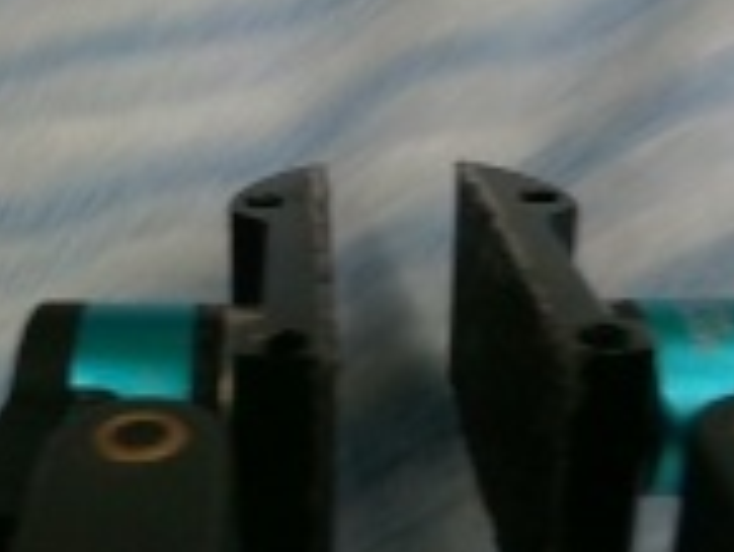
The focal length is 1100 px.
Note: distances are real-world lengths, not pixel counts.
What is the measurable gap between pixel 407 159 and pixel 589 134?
21mm

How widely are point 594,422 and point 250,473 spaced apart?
23 millimetres

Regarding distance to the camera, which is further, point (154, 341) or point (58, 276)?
point (58, 276)

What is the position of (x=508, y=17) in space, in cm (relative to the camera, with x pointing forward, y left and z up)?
(13.9, -1.8, 3.3)

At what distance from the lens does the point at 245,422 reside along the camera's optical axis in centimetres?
7.6

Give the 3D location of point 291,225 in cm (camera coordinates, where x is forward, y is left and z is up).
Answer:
(9.0, 0.6, 0.4)

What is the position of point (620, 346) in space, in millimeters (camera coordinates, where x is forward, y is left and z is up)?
(72, -16, -4)

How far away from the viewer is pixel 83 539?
0.059 metres

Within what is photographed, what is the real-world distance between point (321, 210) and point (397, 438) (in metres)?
0.034

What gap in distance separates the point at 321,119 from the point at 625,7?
0.040 m

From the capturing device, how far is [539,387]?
0.251 feet

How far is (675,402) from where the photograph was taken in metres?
0.075

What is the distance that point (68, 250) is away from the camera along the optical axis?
13.0cm

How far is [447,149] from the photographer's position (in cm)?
13.2

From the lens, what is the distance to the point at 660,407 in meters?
0.074

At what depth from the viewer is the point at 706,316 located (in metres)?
0.079

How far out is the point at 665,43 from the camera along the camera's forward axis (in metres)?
0.136

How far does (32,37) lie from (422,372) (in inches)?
2.73

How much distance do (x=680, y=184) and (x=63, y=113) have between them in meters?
0.075
